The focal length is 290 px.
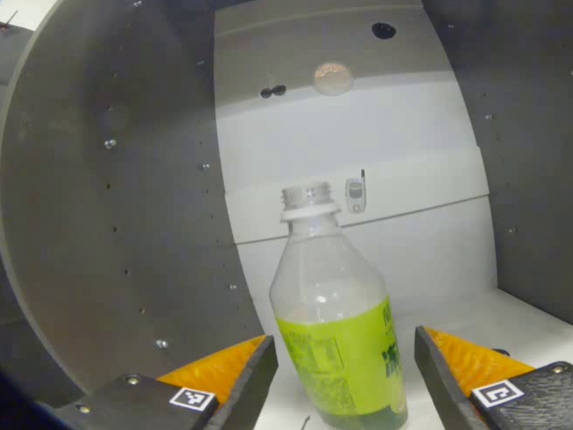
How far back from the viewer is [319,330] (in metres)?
0.122

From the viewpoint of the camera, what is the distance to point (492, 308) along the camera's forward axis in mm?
299

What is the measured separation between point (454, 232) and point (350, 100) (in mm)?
267

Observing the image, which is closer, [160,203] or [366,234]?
[160,203]

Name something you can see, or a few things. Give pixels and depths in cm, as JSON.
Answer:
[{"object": "bottle", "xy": [336, 324], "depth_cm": 12.0}, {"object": "cabinet", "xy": [124, 200], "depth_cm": 19.1}]

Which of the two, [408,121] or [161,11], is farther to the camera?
[408,121]

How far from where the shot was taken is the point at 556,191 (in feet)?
0.613

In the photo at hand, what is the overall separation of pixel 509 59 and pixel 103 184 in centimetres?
41.2

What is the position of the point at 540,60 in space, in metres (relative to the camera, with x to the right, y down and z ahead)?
(0.235, -0.164, 0.143)

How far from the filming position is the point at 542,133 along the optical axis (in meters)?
0.186

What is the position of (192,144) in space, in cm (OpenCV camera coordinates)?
(-11.7, -9.2, 31.8)

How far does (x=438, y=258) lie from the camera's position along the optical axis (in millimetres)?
356

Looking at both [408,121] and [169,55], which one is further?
[408,121]

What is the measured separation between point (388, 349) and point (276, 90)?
0.394 metres

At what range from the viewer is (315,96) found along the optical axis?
0.373 m

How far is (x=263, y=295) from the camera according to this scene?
0.400 m

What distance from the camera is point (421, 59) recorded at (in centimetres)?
34.2

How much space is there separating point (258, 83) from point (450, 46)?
0.315 meters
